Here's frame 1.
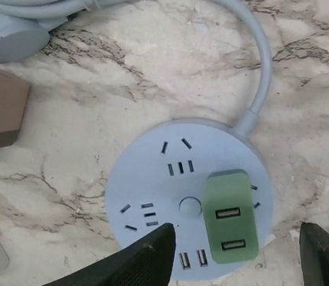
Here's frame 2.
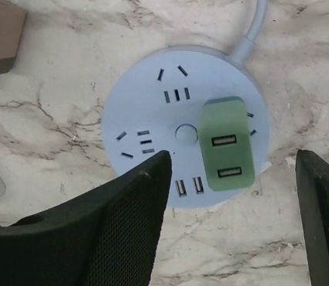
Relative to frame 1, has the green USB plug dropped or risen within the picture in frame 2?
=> Risen.
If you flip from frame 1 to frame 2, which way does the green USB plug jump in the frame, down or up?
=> Up.
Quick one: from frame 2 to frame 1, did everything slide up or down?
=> Down.
